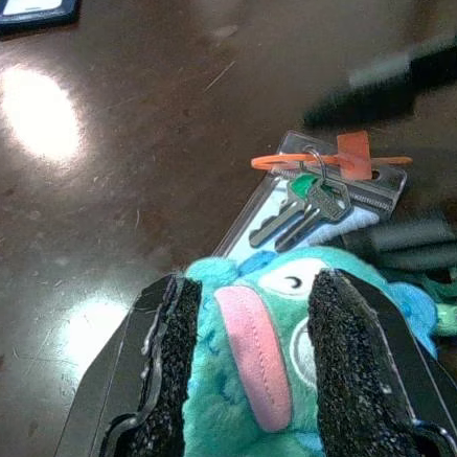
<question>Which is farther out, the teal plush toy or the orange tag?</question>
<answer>The orange tag.</answer>
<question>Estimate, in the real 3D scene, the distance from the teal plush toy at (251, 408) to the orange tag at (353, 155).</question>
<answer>13.6 centimetres.</answer>
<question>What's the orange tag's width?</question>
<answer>1.4 centimetres.</answer>
